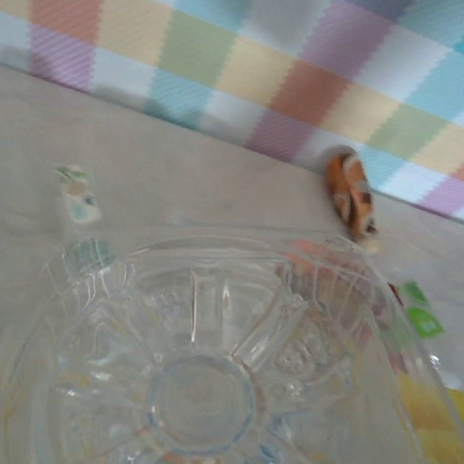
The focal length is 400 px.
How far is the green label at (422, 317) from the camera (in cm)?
47.1
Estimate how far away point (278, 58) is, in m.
0.534
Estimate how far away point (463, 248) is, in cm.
71.4
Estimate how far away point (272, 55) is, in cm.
53.2
